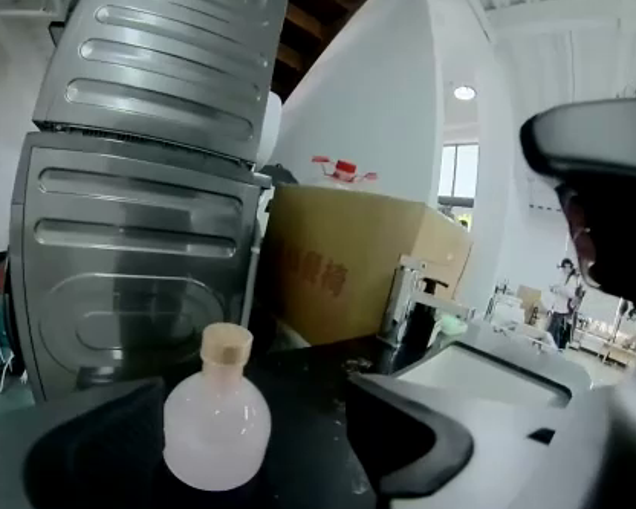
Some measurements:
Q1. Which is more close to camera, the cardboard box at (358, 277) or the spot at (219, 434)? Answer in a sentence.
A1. The spot at (219, 434) is closer.

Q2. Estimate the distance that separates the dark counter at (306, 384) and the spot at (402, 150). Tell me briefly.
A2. About 1162 mm apart.

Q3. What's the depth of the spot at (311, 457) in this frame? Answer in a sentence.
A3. The depth is 151 mm.

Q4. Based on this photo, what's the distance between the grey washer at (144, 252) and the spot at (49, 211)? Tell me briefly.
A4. Around 197 mm, point to point.

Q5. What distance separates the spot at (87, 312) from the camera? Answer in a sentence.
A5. It's 296 mm away.

